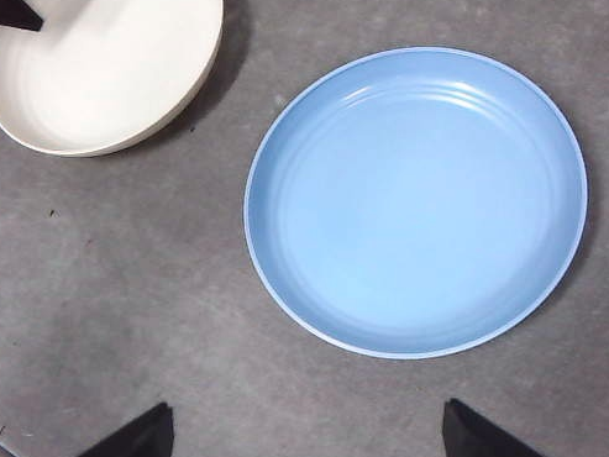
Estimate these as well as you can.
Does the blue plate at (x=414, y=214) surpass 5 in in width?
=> yes
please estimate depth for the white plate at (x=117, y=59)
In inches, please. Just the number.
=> 17.2
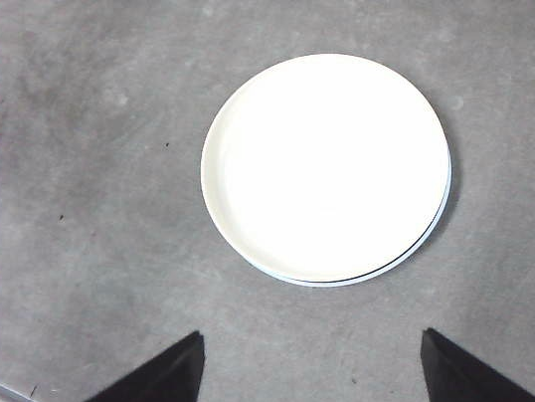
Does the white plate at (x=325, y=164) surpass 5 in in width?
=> yes
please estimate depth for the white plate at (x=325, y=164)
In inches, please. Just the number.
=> 15.9
